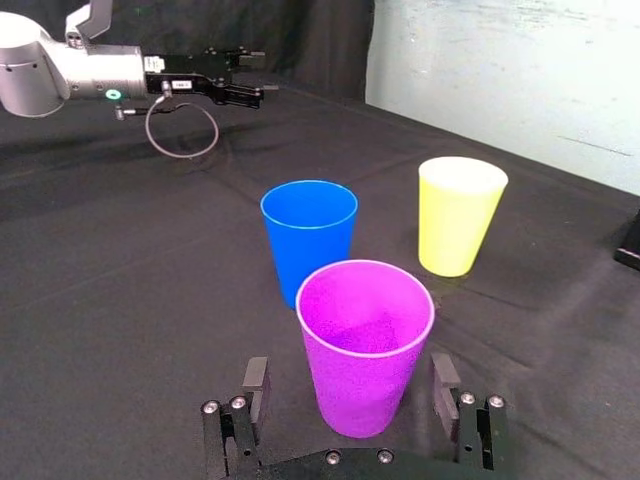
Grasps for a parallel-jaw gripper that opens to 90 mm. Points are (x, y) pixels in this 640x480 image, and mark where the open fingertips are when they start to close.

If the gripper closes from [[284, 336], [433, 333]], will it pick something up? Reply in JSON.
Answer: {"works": true}

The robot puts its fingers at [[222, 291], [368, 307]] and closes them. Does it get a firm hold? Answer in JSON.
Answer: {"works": false, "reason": "finger_hits_object"}

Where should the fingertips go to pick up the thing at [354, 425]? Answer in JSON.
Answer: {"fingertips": [[277, 334], [447, 353]]}

